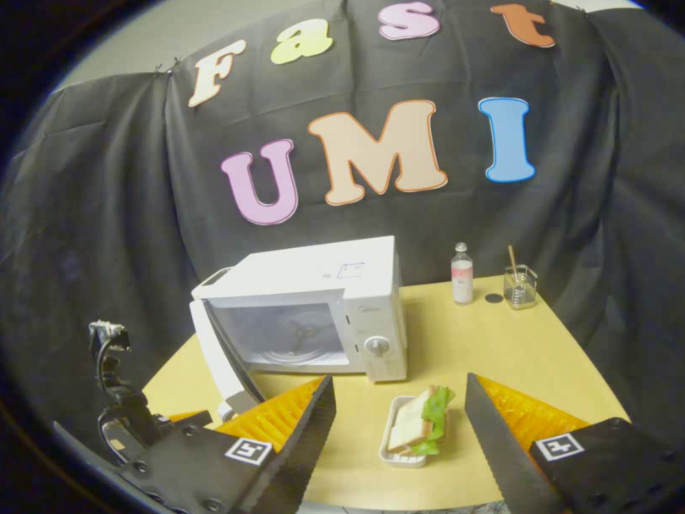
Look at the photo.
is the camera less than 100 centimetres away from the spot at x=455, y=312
Yes.
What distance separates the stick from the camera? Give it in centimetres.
67.5 centimetres.
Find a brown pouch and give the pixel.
No brown pouch in this image.
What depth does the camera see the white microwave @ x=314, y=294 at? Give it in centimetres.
47.4 centimetres.
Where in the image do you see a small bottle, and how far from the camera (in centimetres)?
x=462, y=273, 68.8 centimetres
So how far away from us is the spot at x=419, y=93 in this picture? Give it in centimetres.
61.6 centimetres.
